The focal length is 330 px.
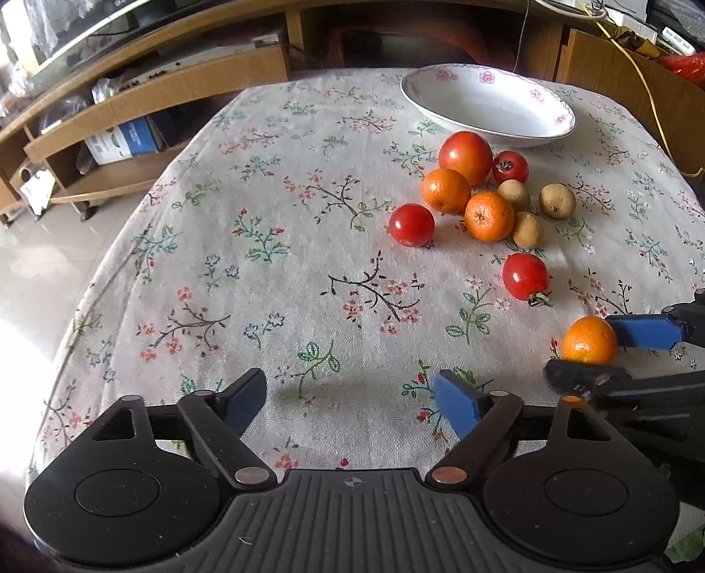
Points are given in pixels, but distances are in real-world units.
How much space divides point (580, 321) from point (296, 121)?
315 millimetres

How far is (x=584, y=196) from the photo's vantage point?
234mm

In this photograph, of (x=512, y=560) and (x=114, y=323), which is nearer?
(x=512, y=560)

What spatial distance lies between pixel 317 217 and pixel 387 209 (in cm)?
5.0

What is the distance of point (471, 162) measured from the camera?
0.222 metres

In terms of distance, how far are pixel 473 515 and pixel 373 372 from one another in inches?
4.73

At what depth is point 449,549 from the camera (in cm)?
4.0

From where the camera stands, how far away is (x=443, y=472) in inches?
2.37

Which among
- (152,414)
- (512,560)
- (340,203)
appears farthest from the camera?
(340,203)

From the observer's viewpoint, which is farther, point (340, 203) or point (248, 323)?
point (340, 203)

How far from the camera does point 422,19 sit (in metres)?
0.418

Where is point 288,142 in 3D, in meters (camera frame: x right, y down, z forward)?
(-0.061, -0.137, 0.294)

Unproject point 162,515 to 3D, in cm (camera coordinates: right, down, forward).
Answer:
(-3.5, 4.2, 4.3)

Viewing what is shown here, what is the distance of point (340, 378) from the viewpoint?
16.6cm

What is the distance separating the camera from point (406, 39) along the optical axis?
43.9 cm

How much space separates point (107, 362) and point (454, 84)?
0.433 meters

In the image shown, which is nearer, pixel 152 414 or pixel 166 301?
pixel 152 414

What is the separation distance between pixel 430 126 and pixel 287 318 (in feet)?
0.782

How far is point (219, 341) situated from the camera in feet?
0.585

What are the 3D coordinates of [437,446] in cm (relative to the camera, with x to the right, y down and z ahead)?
(4.1, 7.6, 14.3)

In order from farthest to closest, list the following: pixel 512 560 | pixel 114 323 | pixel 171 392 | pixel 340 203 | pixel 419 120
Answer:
pixel 419 120, pixel 340 203, pixel 114 323, pixel 171 392, pixel 512 560

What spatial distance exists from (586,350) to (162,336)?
0.238 metres

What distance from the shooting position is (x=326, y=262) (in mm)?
209
